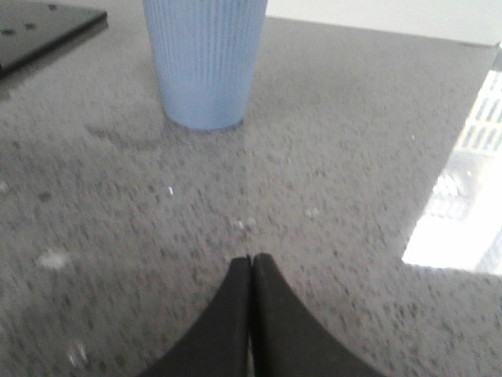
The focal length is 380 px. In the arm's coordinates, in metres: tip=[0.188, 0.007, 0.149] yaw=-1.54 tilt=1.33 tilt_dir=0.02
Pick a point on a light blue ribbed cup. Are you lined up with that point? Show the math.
Light blue ribbed cup: at (205, 41)
Spot straight below the gripper: (250, 353)
Error right in the image ≈ -0.027 m
Error up in the image ≈ 0.138 m
Image right, in the arm's axes = (cos(yaw), sin(yaw)) = (cos(-1.54), sin(-1.54)) = (0.031, -1.000)
Image up, in the arm's axes = (-sin(yaw), cos(yaw)) = (1.000, 0.031)
Move = error right × image right + error up × image up = -0.027 × (0.031, -1.000) + 0.138 × (1.000, 0.031) = (0.137, 0.031) m
Goal = tip + move = (0.188, 0.007) + (0.137, 0.031) = (0.325, 0.038) m
Distance to move = √(0.137² + 0.031²) = 0.140 m
Lined up (within 0.02 m)? 0.140 ≥ 0.02, so no
